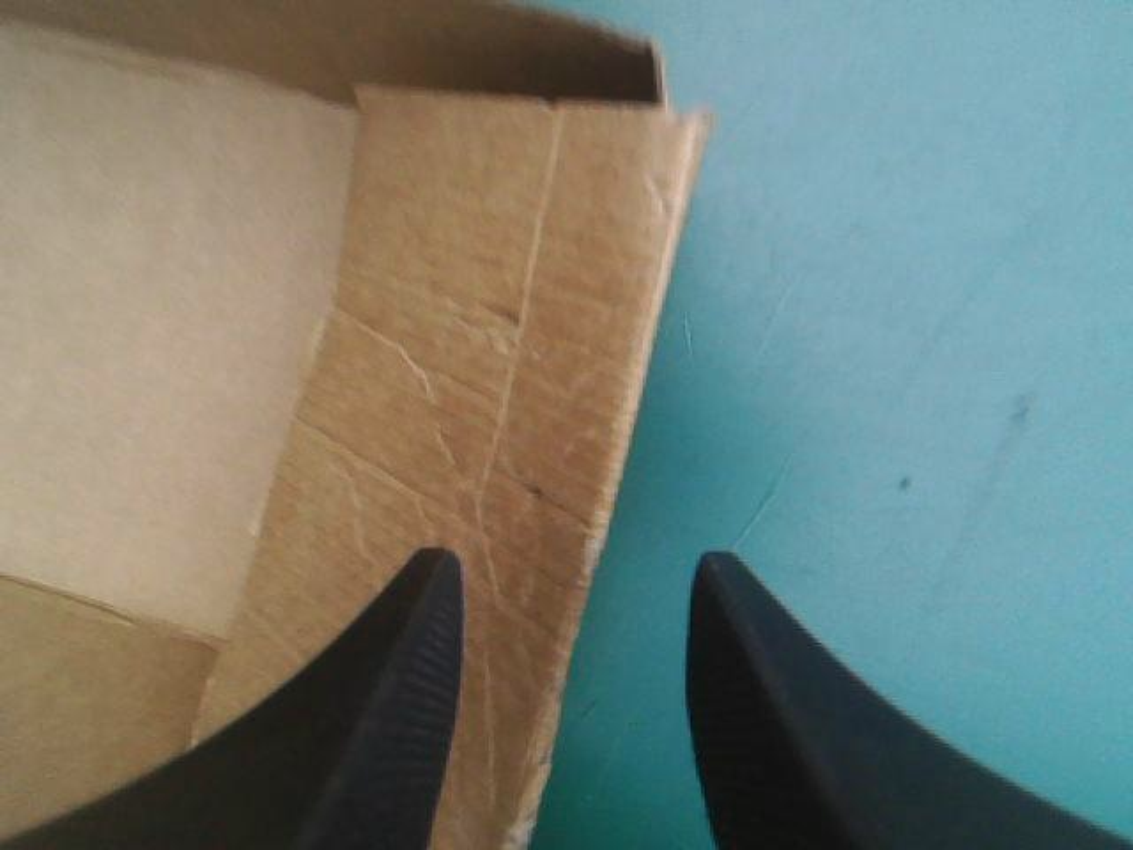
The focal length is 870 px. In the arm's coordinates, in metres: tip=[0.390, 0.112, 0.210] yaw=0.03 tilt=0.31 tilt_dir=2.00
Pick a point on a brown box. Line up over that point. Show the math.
Brown box: pixel (280, 186)
Going straight down, the gripper lands at: (625, 461)
Error right in the image ≈ -0.101 m
Error up in the image ≈ 0.077 m
Image right, in the arm's axes = (cos(yaw), sin(yaw)) = (cos(0.03), sin(0.03)) = (1.000, 0.030)
Image up, in the arm's axes = (-sin(yaw), cos(yaw)) = (-0.030, 1.000)
Move = error right × image right + error up × image up = -0.101 × (1.000, 0.030) + 0.077 × (-0.030, 1.000) = (-0.103, 0.074) m
Goal = tip + move = (0.390, 0.112) + (-0.103, 0.074) = (0.287, 0.186) m
Length of the move = √((-0.103)² + 0.074²) = 0.127 m
Lined up before the move (within 0.02 m)? 0.127 ≥ 0.02, so no
